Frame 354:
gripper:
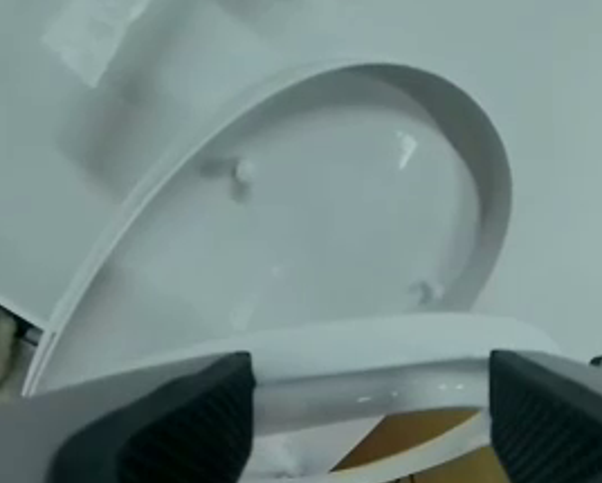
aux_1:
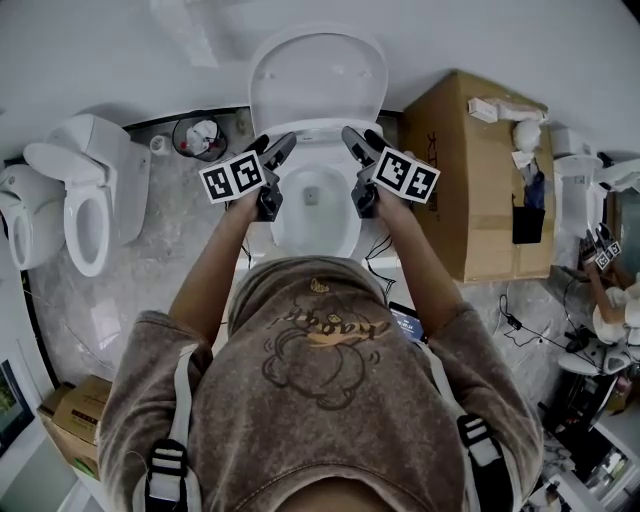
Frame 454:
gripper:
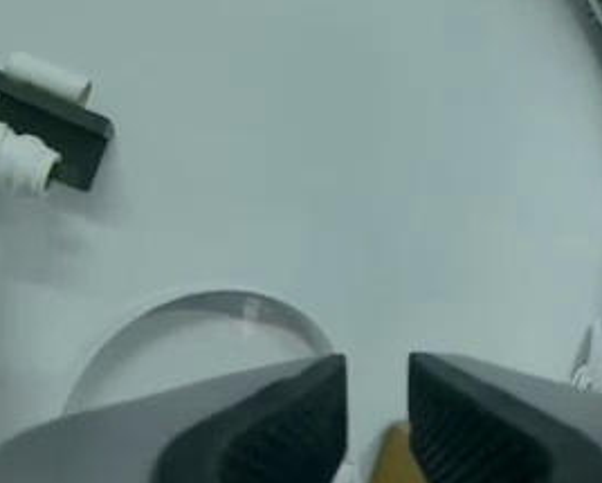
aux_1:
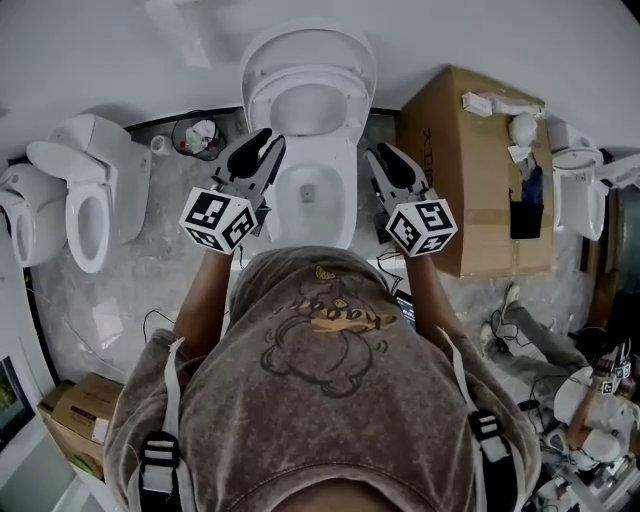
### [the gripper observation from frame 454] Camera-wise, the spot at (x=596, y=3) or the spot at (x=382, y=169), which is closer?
the spot at (x=382, y=169)

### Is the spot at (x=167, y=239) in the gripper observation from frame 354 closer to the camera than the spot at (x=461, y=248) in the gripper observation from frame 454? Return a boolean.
true

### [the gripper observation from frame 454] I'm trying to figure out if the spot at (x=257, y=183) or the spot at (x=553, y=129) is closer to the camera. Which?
the spot at (x=257, y=183)

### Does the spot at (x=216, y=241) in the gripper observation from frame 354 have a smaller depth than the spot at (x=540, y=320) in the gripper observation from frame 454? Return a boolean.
true

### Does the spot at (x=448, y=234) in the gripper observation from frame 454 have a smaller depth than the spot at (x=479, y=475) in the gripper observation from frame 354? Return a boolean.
false

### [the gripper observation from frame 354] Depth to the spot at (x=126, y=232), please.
about 250 millimeters

